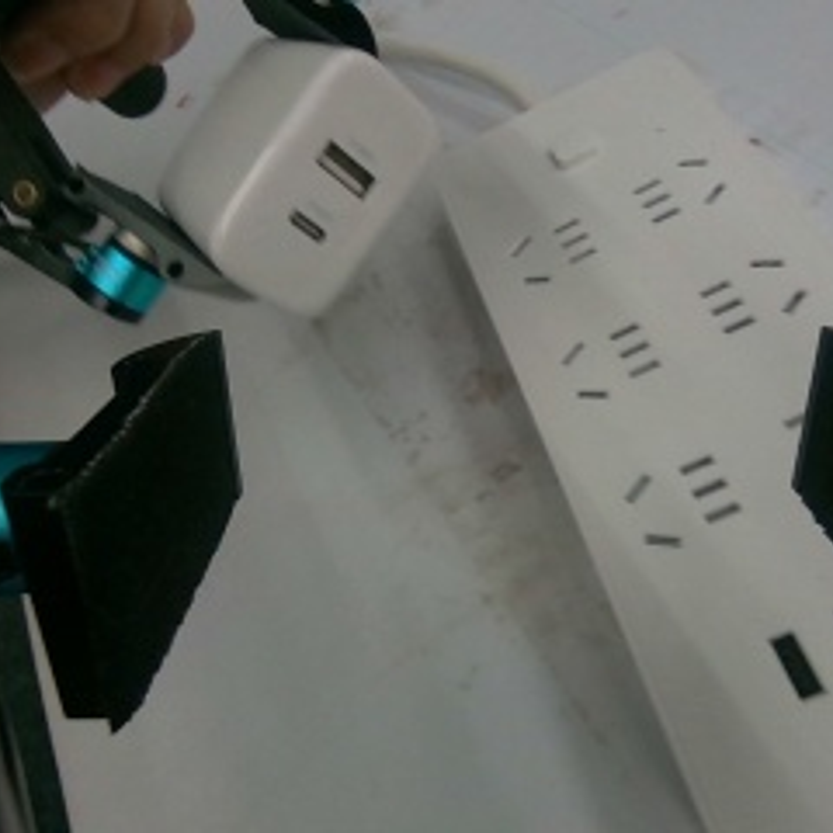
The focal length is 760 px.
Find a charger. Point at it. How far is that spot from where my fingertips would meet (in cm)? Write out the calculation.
Where the fingertips would meet: at (516, 459), depth ≈ 11.2 cm
Charger: at (307, 147), depth ≈ 13.4 cm
Forward = object depth - fingertip depth = 13.4 - 11.2 = 2.2 cm
Right of the fingertips ≈ -3.6 cm
Down from the fingertips ≈ -5.4 cm
Distance = √(forward² + right² + down²) = √(2.2² + (-3.6)² + (-5.4)²) = 6.9 cm
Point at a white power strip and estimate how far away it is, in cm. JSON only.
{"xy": [664, 279], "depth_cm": 19.8}
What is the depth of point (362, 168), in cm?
13.8
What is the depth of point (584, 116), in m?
0.237
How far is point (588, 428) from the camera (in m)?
0.186
